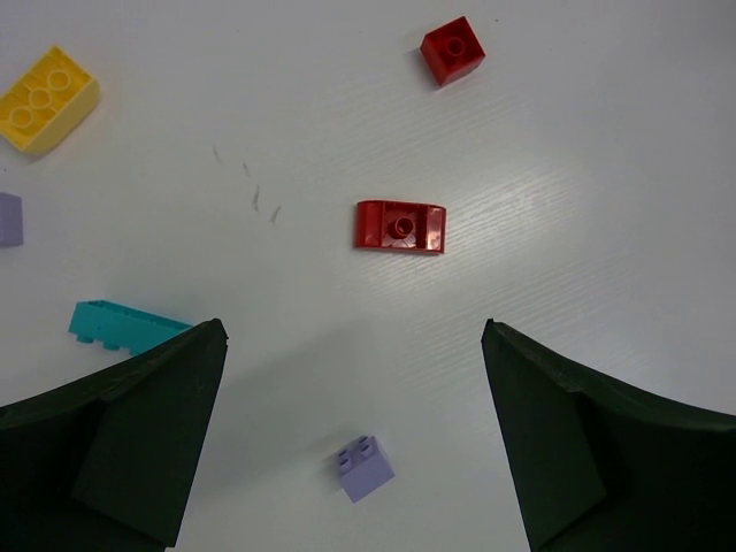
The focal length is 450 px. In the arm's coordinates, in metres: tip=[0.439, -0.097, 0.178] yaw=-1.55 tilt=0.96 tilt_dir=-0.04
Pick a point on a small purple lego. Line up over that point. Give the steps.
Small purple lego: pixel (363, 468)
Spot straight below the gripper: (341, 324)
Gap right in the picture ≈ 0.013 m
Gap up in the picture ≈ -0.091 m
Picture right, in the arm's axes = (cos(yaw), sin(yaw)) = (cos(-1.55), sin(-1.55)) = (0.021, -1.000)
Picture up, in the arm's axes = (-sin(yaw), cos(yaw)) = (1.000, 0.021)
Move = gap right × picture right + gap up × picture up = 0.013 × (0.021, -1.000) + (-0.091) × (1.000, 0.021) = (-0.091, -0.015) m
New position = tip + move = (0.439, -0.097) + (-0.091, -0.015) = (0.348, -0.112) m
Length of the move = √((-0.091)² + (-0.015)²) = 0.092 m
Lined up already (within 0.02 m)? 0.092 ≥ 0.02, so no
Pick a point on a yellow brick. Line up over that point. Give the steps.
Yellow brick: pixel (58, 92)
Spot straight below the gripper: (341, 324)
Gap right in the picture ≈ -0.177 m
Gap up in the picture ≈ 0.147 m
Picture right, in the arm's axes = (cos(yaw), sin(yaw)) = (cos(-1.55), sin(-1.55)) = (0.021, -1.000)
Picture up, in the arm's axes = (-sin(yaw), cos(yaw)) = (1.000, 0.021)
Move = gap right × picture right + gap up × picture up = -0.177 × (0.021, -1.000) + 0.147 × (1.000, 0.021) = (0.143, 0.180) m
New position = tip + move = (0.439, -0.097) + (0.143, 0.180) = (0.582, 0.083) m
Length of the move = √(0.143² + 0.180²) = 0.230 m
Lined up already (within 0.02 m)? 0.230 ≥ 0.02, so no
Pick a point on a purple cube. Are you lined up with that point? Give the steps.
Purple cube: pixel (12, 206)
Spot straight below the gripper: (341, 324)
Gap right in the picture ≈ -0.209 m
Gap up in the picture ≈ 0.077 m
Picture right, in the arm's axes = (cos(yaw), sin(yaw)) = (cos(-1.55), sin(-1.55)) = (0.021, -1.000)
Picture up, in the arm's axes = (-sin(yaw), cos(yaw)) = (1.000, 0.021)
Move = gap right × picture right + gap up × picture up = -0.209 × (0.021, -1.000) + 0.077 × (1.000, 0.021) = (0.073, 0.211) m
New position = tip + move = (0.439, -0.097) + (0.073, 0.211) = (0.512, 0.114) m
Length of the move = √(0.073² + 0.211²) = 0.223 m
Lined up (within 0.02 m)? 0.223 ≥ 0.02, so no
